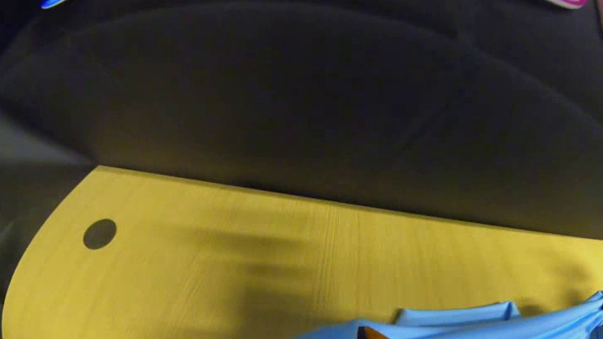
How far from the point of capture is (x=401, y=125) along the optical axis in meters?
0.201

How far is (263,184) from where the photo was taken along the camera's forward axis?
307 mm

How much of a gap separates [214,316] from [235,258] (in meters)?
0.077

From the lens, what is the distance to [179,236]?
0.928ft

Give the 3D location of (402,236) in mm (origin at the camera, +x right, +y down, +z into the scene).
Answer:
(124, 93, 303)

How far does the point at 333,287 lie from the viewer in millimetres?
238

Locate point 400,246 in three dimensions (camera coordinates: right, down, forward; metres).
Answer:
(0.116, 0.103, 0.288)

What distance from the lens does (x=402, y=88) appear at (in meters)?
0.174

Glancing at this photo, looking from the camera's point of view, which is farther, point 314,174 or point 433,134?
point 314,174

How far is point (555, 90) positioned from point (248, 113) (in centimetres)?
25.2

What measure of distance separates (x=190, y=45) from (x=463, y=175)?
0.276 m

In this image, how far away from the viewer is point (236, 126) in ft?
0.761

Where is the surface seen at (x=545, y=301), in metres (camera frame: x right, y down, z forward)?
(0.313, 0.184, 0.194)

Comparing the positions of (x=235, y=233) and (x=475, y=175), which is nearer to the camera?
(x=475, y=175)

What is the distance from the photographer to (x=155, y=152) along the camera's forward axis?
0.283 metres

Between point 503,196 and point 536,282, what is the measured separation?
162 mm

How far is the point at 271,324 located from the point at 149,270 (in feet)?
0.489

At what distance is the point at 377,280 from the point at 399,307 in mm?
42

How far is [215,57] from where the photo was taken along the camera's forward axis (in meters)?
0.175

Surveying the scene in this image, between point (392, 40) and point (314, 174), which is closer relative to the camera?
point (392, 40)

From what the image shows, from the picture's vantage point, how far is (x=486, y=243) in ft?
0.964
